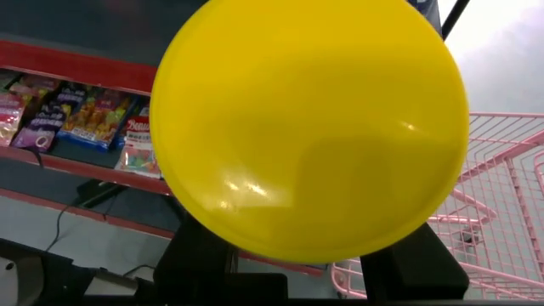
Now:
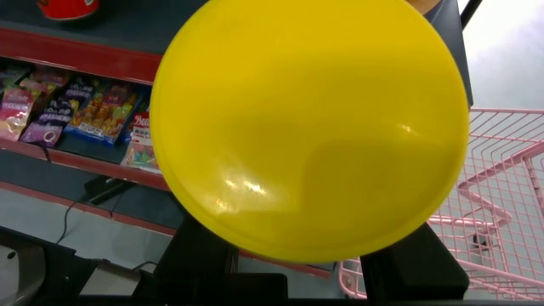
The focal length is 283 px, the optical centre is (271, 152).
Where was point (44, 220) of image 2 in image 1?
[36, 225]
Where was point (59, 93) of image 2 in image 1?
[51, 97]
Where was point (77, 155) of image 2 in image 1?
[71, 160]
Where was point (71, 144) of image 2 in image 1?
[64, 149]
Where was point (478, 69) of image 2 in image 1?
[466, 71]
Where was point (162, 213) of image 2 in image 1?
[156, 216]
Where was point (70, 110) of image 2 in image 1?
[62, 115]
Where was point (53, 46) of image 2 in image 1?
[48, 56]
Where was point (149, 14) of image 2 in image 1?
[143, 24]
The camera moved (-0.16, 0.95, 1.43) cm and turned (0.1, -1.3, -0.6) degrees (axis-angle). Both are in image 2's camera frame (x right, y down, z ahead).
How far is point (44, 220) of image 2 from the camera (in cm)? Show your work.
Same point in image 1: (36, 225)
Lens distortion: small
Without the rotation = (36, 225) rotated by (-0.1, 1.3, 0.6) degrees = (46, 222)
Disparity in x = 46 - 44 = 2 px, too small to triangulate
Depth ≈ 119.6 cm
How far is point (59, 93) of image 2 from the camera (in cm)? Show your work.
Same point in image 1: (51, 97)
Lens distortion: small
Without the rotation = (51, 97) rotated by (-0.1, 1.3, 0.6) degrees = (62, 96)
Disparity in x = 62 - 59 = 3 px, too small to triangulate
Depth ≈ 87.3 cm
